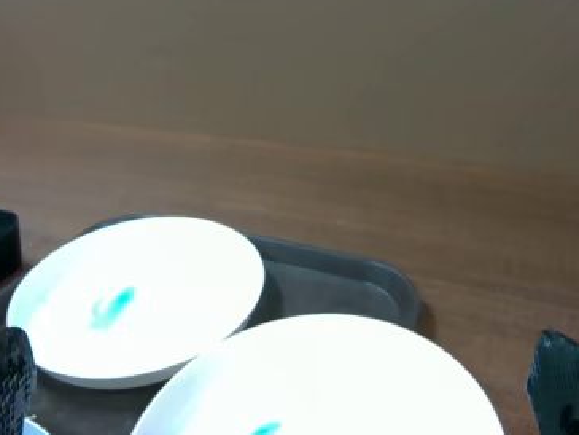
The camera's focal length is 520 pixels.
Measured only along the gripper's pointing direction, how far away from the fingertips is the plate at pixel [320, 383]? (Unit: inches) Roughly is fine. Leave out the unit. 6
Distance and direction, both horizontal and vertical, from the gripper's aim to the plate at pixel [320, 383]? (Unit: inches) Roughly is fine. Leave out the unit. Use signs: + is left and down. [-1, 7]
